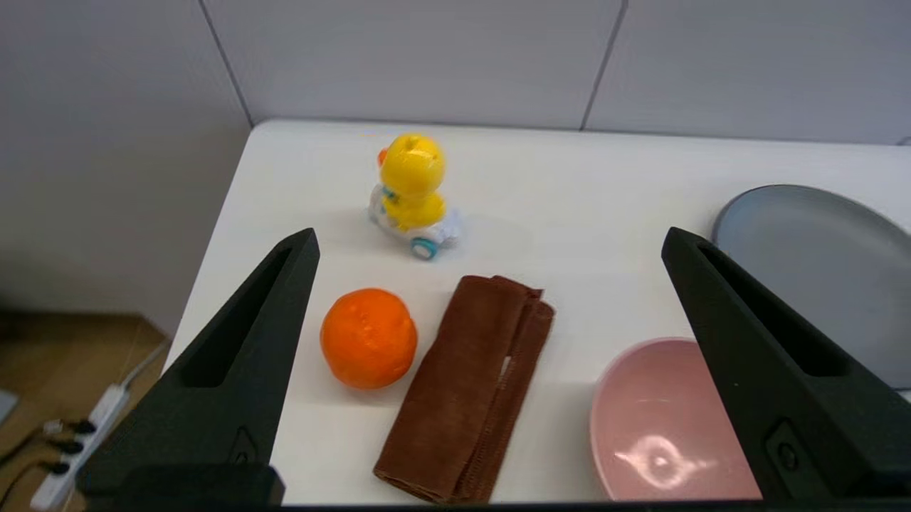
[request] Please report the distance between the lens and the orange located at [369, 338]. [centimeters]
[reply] 32.8
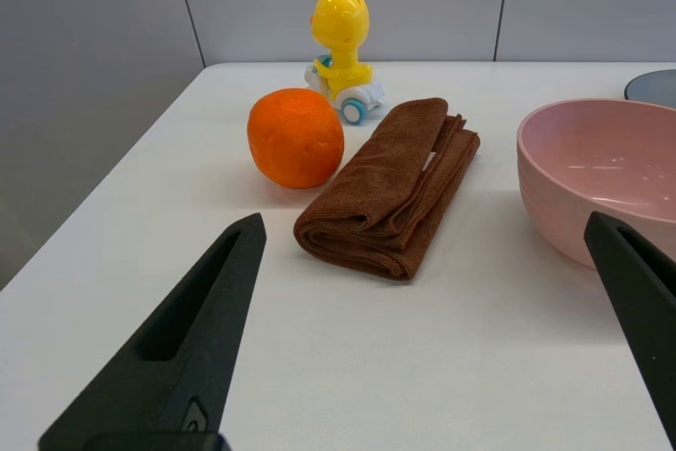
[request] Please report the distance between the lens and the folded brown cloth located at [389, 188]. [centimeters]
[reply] 29.6
